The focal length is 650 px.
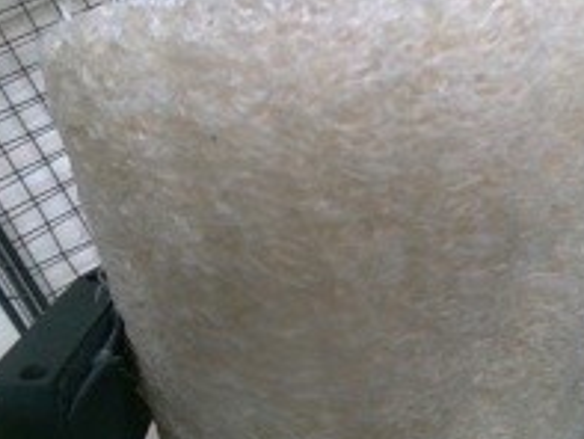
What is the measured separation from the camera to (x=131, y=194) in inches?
2.35

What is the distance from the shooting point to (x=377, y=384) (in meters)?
0.062

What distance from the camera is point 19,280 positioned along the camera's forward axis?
27.1cm

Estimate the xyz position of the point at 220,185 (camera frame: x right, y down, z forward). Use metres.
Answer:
(-0.006, -0.003, 0.056)

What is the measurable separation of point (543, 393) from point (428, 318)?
1.8cm

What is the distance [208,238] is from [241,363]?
0.014m

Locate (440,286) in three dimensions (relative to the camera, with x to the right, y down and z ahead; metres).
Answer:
(0.014, 0.006, 0.059)

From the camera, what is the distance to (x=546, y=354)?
2.55 inches

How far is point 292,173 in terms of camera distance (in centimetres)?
5.4

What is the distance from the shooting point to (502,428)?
6.7 centimetres

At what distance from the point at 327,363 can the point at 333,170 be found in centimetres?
2.0

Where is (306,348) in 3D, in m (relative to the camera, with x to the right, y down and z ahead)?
(0.001, 0.012, 0.061)

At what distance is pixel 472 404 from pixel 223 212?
33 millimetres

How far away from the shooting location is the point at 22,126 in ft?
0.924

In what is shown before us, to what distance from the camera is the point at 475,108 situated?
52mm

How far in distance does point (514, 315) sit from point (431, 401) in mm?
12

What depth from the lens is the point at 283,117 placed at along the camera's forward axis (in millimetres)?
52

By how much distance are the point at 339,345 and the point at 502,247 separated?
0.018m
